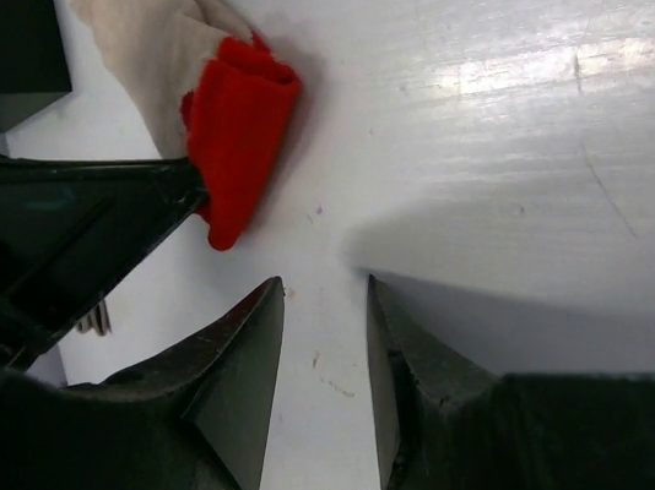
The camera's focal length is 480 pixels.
Q1. hey which is further back, the spot at pixel 507,65 or the spot at pixel 450,252
Answer in a sentence.
A1. Of the pair the spot at pixel 507,65 and the spot at pixel 450,252, the one farther out is the spot at pixel 450,252.

Q2. Could you estimate how far the spot at pixel 98,354 is from the camera (inches)? Roughly is fine. Answer in a sentence.
A2. The distance from the camera to the spot at pixel 98,354 is 20 inches.

Q3. need distance the spot at pixel 98,354 to the spot at pixel 507,65
[inches] Roughly is fine. Answer in a sentence.
A3. The estimated distance from the spot at pixel 507,65 to the spot at pixel 98,354 is 20 inches.

